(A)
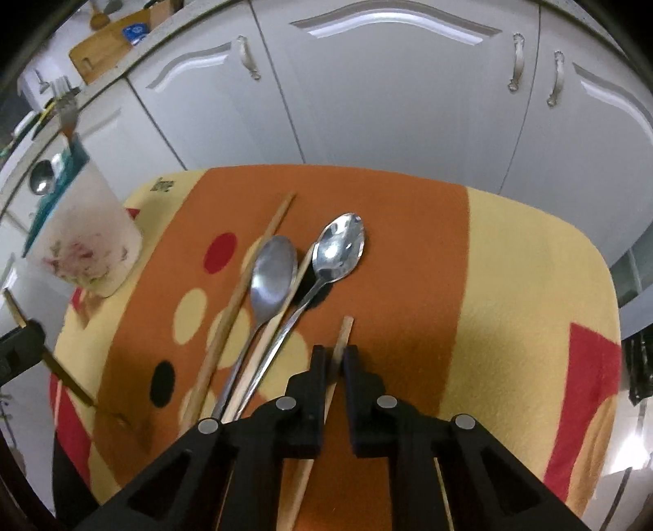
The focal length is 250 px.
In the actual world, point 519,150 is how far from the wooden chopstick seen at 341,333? 18.2 inches
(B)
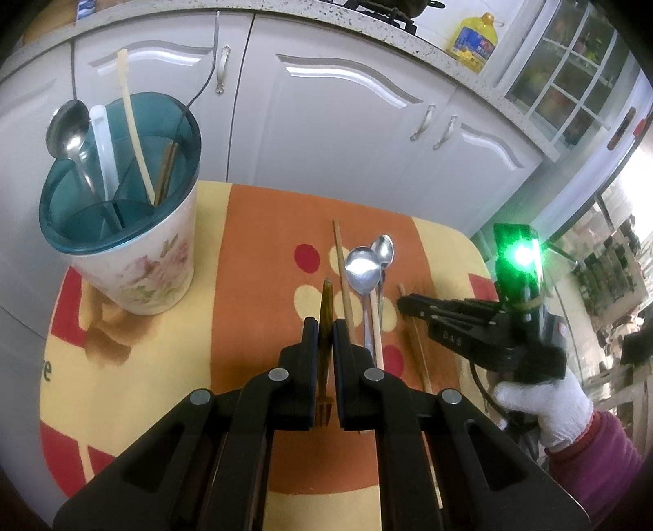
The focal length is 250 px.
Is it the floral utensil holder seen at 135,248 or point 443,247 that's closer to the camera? The floral utensil holder seen at 135,248
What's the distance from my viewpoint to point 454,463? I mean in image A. 2.2 inches
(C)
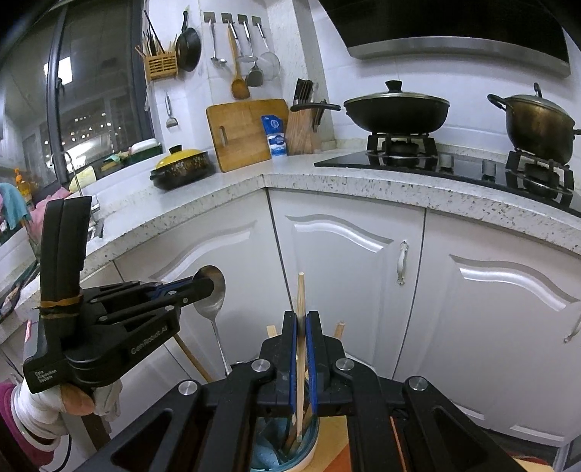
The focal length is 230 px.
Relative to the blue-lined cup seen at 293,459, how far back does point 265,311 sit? 26.0 inches
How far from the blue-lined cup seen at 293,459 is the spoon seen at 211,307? 6.8 inches
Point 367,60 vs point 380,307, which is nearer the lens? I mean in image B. Point 380,307
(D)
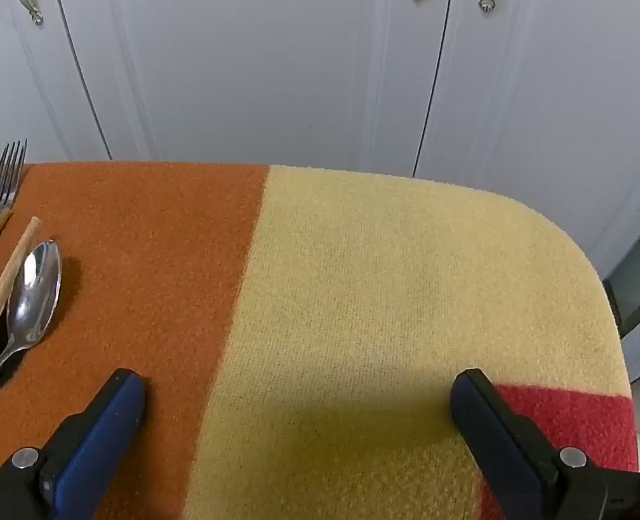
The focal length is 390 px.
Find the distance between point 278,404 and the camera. 4.4 inches
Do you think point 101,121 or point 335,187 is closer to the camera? Point 335,187
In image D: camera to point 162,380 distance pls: 4.4 inches
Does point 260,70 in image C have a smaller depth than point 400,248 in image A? Nope
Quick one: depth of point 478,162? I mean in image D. 18.7 inches
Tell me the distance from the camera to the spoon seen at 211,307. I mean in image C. 8.5 inches
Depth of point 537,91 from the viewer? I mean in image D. 14.9 inches
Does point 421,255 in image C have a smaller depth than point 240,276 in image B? Nope
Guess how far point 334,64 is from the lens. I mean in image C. 34.9 inches
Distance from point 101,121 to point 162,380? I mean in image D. 19.9 inches
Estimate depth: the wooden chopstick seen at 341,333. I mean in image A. 5.3 inches
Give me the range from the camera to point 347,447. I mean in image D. 4.1 inches
